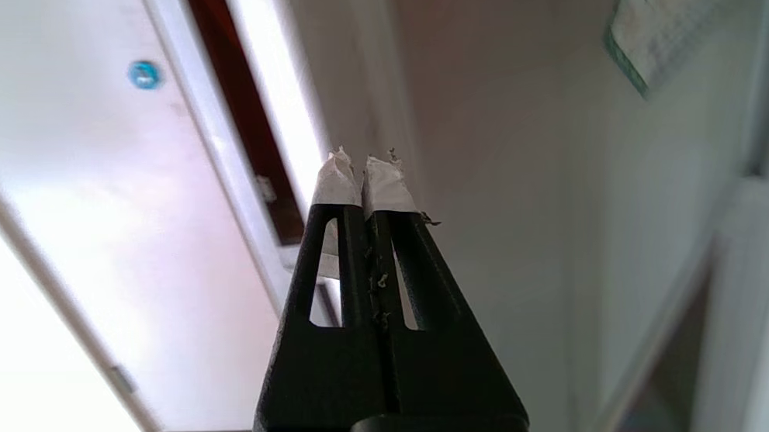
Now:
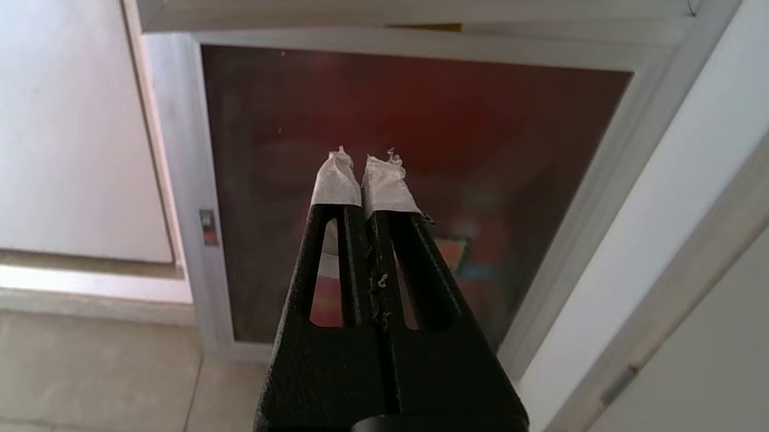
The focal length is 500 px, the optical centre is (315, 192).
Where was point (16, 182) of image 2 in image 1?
[184, 378]
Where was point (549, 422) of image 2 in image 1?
out of view
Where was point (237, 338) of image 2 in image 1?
out of view
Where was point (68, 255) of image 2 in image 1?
[233, 431]
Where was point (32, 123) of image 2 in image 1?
[190, 332]
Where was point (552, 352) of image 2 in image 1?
out of view
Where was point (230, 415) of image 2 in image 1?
out of view
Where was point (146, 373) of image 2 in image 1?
out of view
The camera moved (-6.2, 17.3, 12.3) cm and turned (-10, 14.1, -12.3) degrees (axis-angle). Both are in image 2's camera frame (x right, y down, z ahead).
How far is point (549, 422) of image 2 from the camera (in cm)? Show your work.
Match in image 1: out of view, so can't triangulate
Depth by eye ≈ 91.5 cm
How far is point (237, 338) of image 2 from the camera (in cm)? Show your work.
Match in image 1: out of view, so can't triangulate
Depth by eye ≈ 106.0 cm
